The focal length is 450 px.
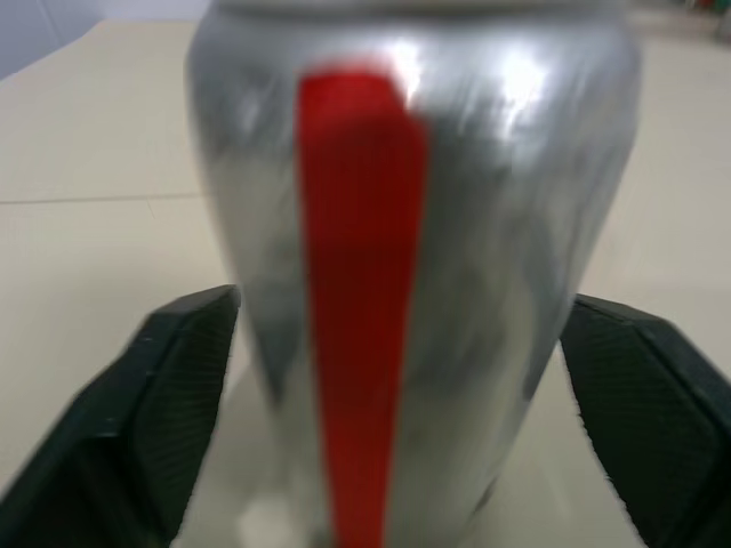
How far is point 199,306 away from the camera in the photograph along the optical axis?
7.6 cm

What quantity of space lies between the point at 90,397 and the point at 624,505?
98 millimetres

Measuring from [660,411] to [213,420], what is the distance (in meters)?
0.068

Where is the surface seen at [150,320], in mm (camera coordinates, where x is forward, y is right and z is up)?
(77, -36, -7)

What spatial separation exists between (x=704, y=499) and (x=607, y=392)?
19 millimetres

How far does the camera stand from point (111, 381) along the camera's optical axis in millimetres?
62

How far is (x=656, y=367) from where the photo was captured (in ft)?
0.225

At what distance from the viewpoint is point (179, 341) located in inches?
2.78

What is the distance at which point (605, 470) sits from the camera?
72 mm

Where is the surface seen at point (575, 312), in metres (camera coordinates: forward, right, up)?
(0.083, 0.039, -0.007)

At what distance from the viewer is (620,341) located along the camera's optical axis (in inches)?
2.95

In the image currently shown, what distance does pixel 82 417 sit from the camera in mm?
58

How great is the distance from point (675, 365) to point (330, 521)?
0.059 m

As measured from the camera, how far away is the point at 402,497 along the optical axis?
7.4 centimetres

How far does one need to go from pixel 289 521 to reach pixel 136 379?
0.058m

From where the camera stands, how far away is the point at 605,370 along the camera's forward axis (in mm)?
75

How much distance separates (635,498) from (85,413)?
0.078m

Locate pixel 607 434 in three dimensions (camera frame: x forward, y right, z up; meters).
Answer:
(0.072, 0.039, -0.025)
